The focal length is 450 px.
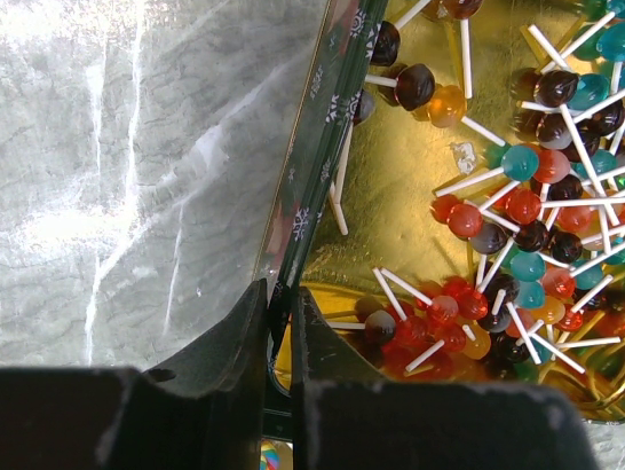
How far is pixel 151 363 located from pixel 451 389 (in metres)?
0.185

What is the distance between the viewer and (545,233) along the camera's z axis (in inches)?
7.55

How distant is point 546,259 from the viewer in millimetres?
201

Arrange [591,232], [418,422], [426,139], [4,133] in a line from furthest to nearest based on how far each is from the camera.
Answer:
[591,232]
[426,139]
[4,133]
[418,422]

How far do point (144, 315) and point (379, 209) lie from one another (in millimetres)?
106

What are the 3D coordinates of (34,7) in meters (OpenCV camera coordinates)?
(-0.087, -0.071, 0.137)

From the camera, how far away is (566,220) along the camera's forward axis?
19.3 cm

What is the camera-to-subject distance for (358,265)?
190mm

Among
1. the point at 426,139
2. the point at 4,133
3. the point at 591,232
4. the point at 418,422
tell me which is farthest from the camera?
the point at 591,232

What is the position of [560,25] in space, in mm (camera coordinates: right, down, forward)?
(93, -78, 169)

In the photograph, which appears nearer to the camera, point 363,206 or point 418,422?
point 418,422

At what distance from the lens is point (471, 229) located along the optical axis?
18.4cm

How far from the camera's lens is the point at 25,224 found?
16.0cm

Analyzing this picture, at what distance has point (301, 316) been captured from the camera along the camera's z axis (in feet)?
0.358

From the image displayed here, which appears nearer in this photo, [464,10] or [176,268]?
[464,10]

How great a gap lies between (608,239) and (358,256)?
10.8 cm

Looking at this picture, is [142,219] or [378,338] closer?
[142,219]

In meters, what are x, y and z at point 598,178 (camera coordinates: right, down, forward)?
(0.115, -0.023, 0.182)

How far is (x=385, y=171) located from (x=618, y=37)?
9.6 centimetres

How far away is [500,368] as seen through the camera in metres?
0.216

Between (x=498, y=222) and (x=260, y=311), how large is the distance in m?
0.121

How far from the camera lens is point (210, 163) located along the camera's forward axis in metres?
0.167

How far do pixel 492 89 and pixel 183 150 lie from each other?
4.72 inches
